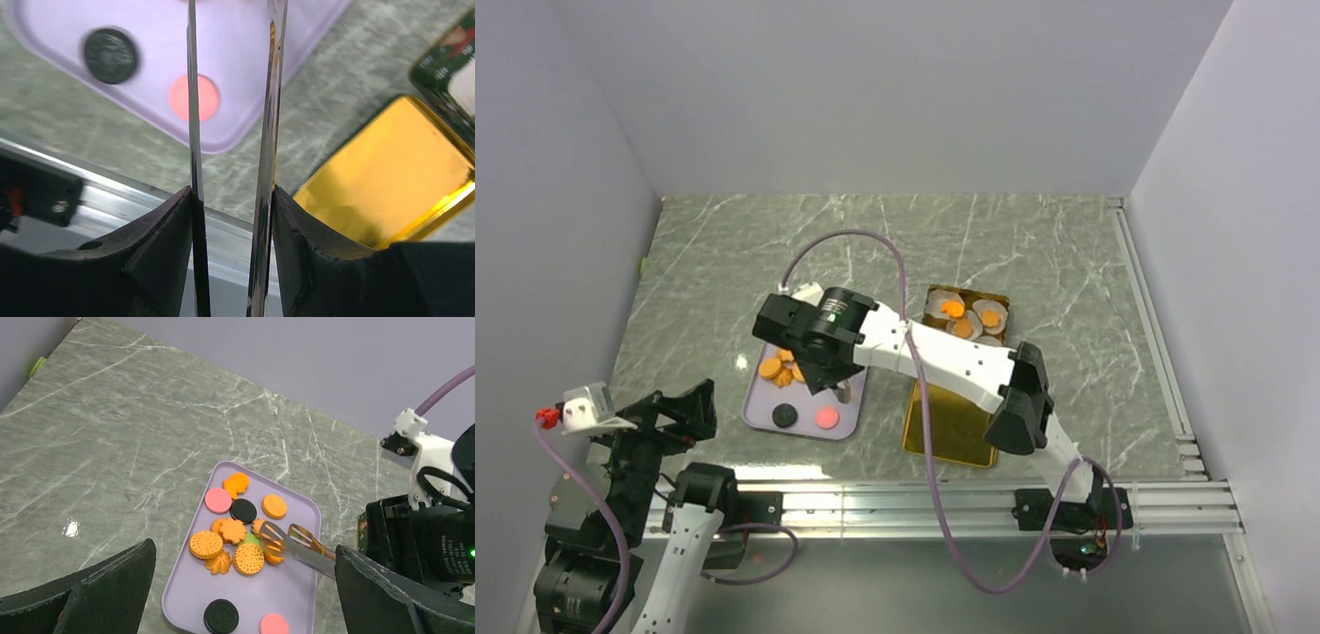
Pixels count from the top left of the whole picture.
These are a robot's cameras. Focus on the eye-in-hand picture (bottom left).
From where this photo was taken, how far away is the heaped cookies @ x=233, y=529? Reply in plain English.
About 0.479 m from the camera.
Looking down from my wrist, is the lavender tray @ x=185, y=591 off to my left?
yes
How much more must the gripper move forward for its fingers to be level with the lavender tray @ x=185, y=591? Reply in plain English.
Close to 0.104 m.
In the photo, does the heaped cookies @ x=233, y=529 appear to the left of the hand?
yes
